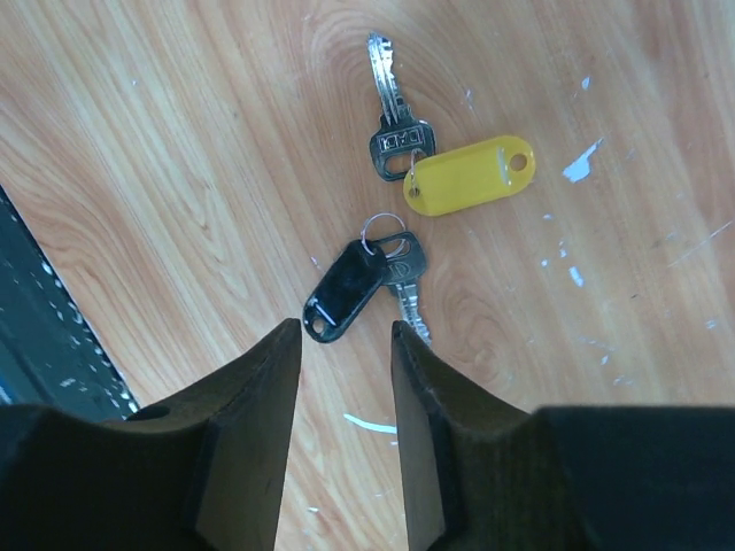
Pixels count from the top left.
Input: With respect to the black tag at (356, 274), is the yellow-tagged key at (480, 172) on the right or the left as seen in the photo?
Output: Right.
Input: Would the robot find the black tag narrow enough for its fingers, which open to 4.2 cm? Write 1 for yes and 0 for no.
Output: 1
Input: Is the yellow-tagged key at (480, 172) wider than 1 cm in width? Write 1 for yes and 0 for no.
Output: 1
Input: On screen, relative to the black tag, is the yellow-tagged key at (480, 172) up or down?
Output: Up.
Input: As seen in the frame, should the silver key at (402, 134) be carried up or down to reach the black tag?
Output: Down.
